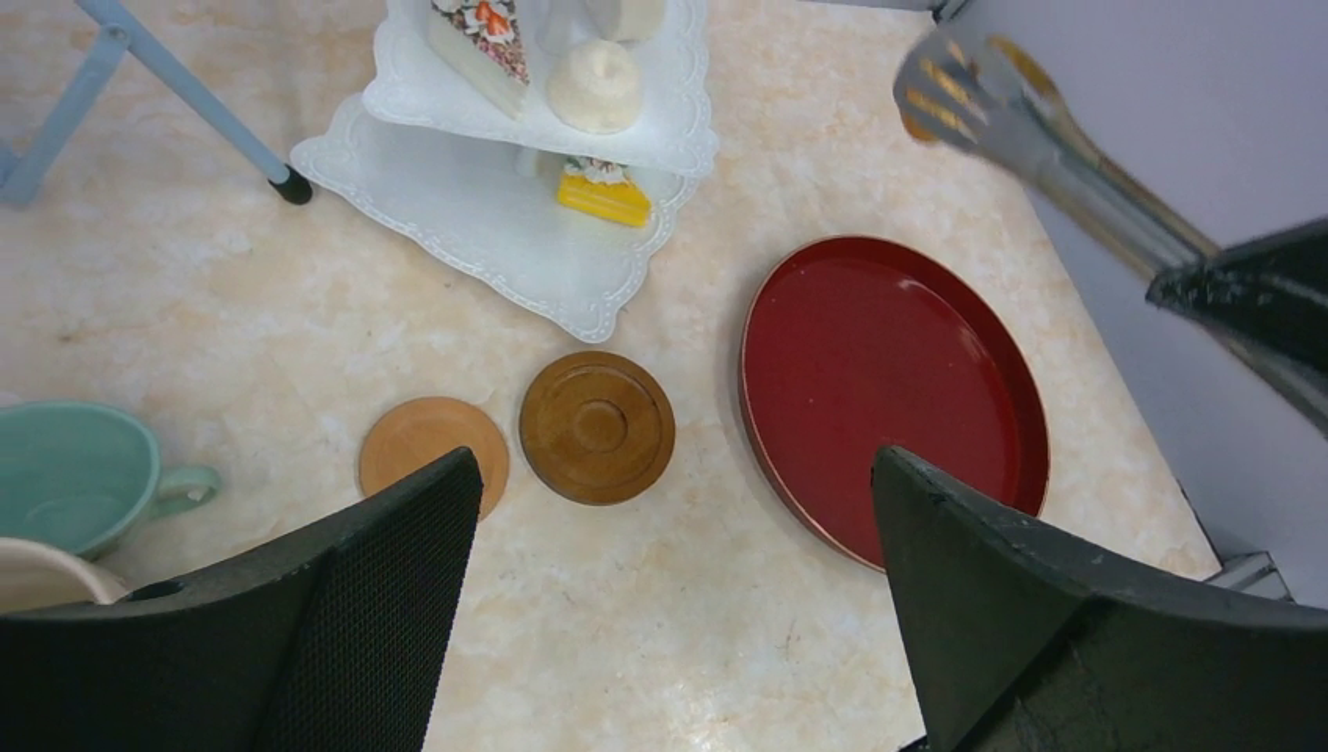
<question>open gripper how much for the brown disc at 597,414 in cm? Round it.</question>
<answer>11 cm</answer>
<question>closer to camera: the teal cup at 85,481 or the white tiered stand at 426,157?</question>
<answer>The teal cup</answer>
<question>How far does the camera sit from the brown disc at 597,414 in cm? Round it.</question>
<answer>48 cm</answer>
